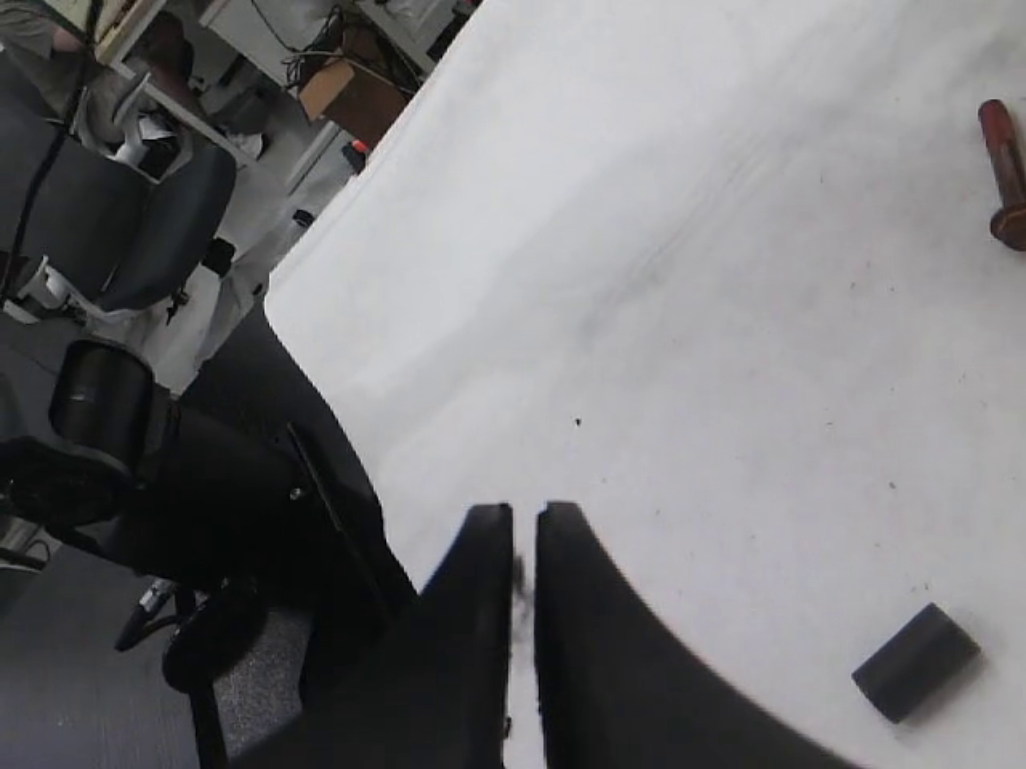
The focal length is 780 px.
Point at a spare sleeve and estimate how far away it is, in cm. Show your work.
Position in the image: (916, 662)
Opposite edges: (873, 703), (957, 627)
Size in the image = sqrt((957 - 873)^2 + (703 - 627)^2) = 113 px
Physical size: about 3.3 cm
Distance = focal length * physical size / size in the image = 780 * 3.3 / 113 = 22.8 cm
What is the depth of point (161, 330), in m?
3.101
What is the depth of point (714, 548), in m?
0.307
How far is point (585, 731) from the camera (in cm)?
6.6
